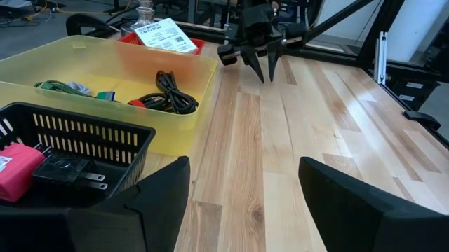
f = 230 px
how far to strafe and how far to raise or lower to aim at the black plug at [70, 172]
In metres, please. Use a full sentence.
Centering the claw on the black plug at [70, 172] means moving it 0.149 m to the left and 0.050 m down.
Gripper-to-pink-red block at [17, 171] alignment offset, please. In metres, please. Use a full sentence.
Depth aside, aligning with the pink-red block at [17, 171] needs a move of 0.192 m to the left and 0.047 m down.
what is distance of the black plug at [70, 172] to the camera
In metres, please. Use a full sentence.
The scene depth at the black plug at [70, 172] is 0.201 m.
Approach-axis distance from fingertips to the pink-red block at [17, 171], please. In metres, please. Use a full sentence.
Measured along the approach axis, the fingertips are short of the pink-red block at [17, 171] by 0.073 m.
